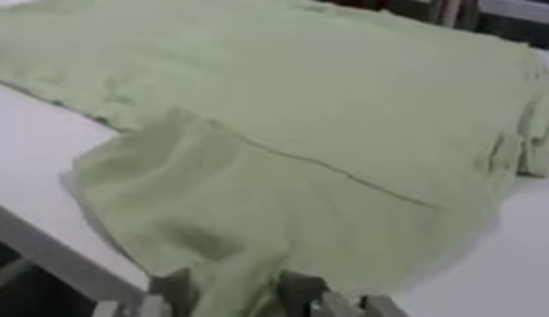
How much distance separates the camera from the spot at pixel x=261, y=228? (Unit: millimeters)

276

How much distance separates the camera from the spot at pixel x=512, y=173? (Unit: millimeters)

380

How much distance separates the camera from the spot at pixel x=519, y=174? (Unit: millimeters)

388

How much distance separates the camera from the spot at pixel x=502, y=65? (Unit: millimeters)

575

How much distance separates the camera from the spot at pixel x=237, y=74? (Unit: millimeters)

484

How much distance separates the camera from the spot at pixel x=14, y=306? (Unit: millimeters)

1140

